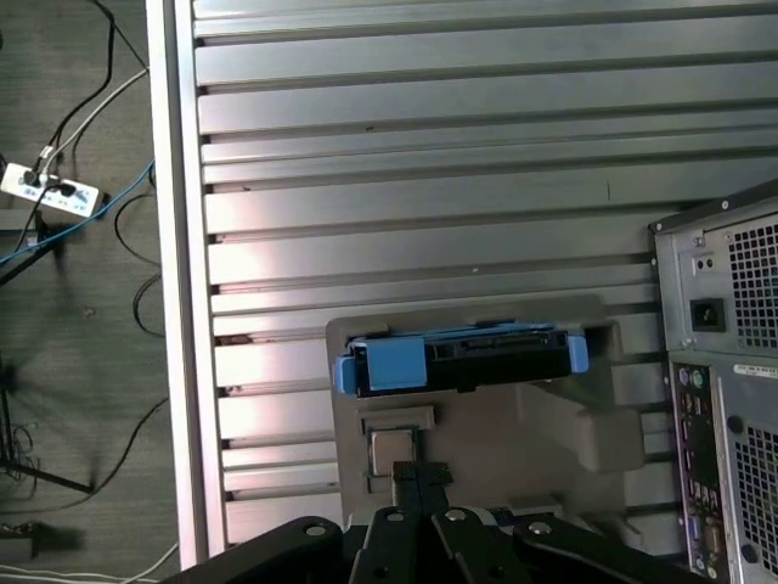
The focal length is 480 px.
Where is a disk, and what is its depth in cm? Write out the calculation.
Location: (456, 360)
Edges: (333, 371), (586, 346)
Span in pixels = sqrt((586 - 333)^2 + (371 - 346)^2) = 254 px
Real span ≈ 11.4 cm
Distance from the camera = focal length * real span / span in pixels = 480 * 11.4 / 254 = 21.5 cm
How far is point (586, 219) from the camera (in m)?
0.39
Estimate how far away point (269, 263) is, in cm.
38.1
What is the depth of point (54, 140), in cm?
121.9
